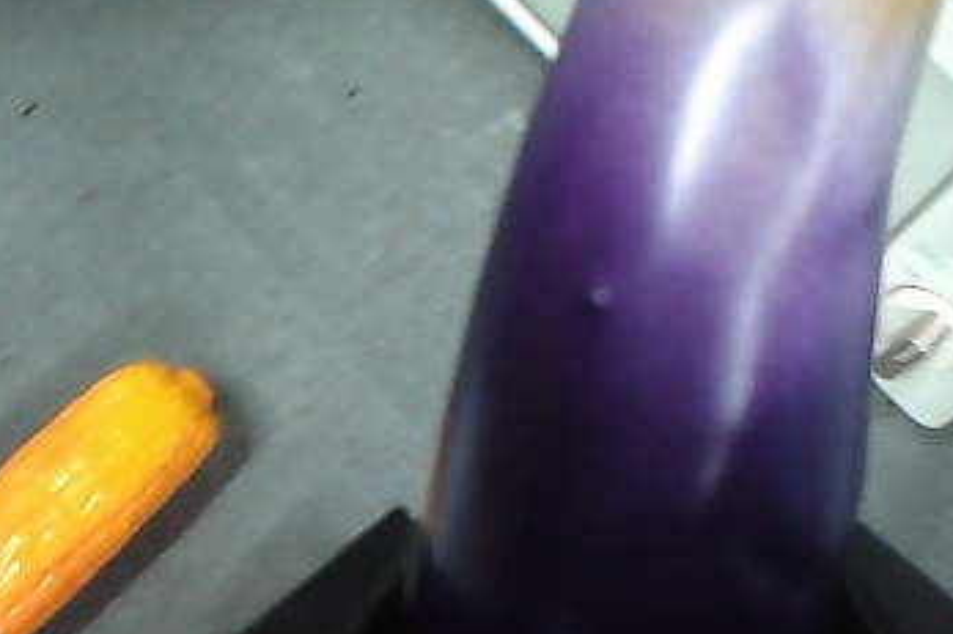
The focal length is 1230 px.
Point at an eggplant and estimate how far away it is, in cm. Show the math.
Pixel: (709, 278)
Edges: (500, 217), (881, 271)
Apparent size = √((881 − 500)² + (271 − 217)²) = 385 px
Actual size ≈ 3.0 cm
Depth = focal length × actual size / apparent size = 1230 × 3.0 / 385 = 9.6 cm
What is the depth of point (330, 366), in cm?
46.2
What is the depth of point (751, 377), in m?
0.087
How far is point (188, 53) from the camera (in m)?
0.502
